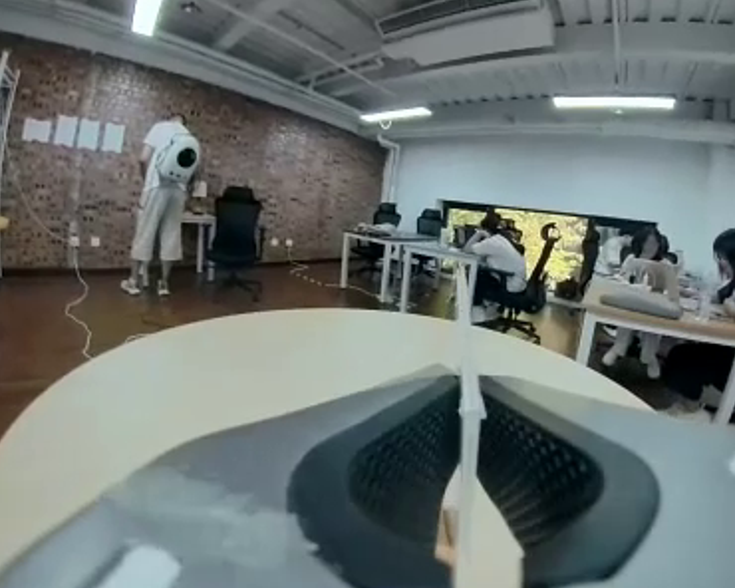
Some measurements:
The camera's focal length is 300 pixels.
Seen from the camera, the spot at <364, 195> lies at a depth of 5.09 metres.
Seen from the camera, the spot at <298, 275> lies at a depth of 4.18 metres.
Seen from the camera, the spot at <585, 261> lies at a depth of 3.01 metres.
